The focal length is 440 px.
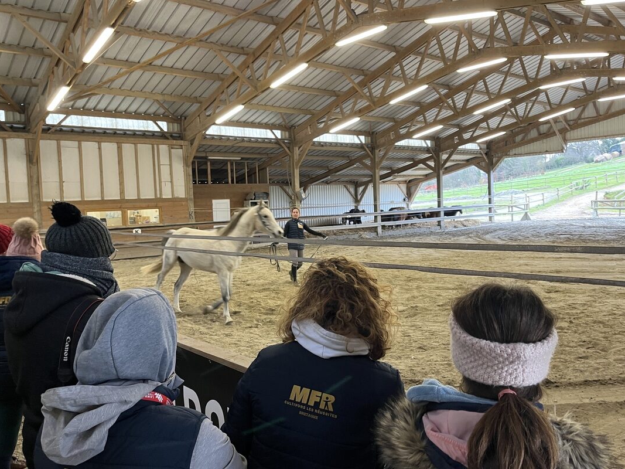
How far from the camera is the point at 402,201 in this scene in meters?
26.6

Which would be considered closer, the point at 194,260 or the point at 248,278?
the point at 194,260

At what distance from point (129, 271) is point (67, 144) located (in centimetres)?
487

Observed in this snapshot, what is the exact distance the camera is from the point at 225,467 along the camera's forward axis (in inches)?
41.5

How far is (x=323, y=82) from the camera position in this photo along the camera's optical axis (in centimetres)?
1347

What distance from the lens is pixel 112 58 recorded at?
9.84 metres

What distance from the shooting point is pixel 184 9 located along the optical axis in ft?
28.5

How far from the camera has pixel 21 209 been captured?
1170 cm

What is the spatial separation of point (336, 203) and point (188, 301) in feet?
57.5

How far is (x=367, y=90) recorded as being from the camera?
1413cm

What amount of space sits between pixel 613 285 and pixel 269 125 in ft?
49.6

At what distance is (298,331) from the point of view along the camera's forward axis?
4.23ft

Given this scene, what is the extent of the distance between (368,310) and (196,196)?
55.0 ft

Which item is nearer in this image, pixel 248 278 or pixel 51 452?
pixel 51 452

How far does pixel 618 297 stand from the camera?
5284 mm

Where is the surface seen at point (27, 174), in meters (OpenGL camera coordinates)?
(-7.69, 1.60, -11.85)

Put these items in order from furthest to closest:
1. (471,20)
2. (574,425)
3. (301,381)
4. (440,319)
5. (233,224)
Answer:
(471,20)
(233,224)
(440,319)
(301,381)
(574,425)

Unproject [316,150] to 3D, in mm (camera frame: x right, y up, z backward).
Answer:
(178, 3722, -19485)

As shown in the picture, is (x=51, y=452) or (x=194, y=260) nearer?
(x=51, y=452)

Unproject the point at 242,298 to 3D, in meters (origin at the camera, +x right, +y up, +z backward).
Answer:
(-1.06, -0.98, -6.70)

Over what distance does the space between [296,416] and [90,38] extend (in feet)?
27.2

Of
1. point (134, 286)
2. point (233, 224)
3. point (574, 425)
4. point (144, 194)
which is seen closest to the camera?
point (574, 425)

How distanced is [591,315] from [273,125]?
13.1 meters
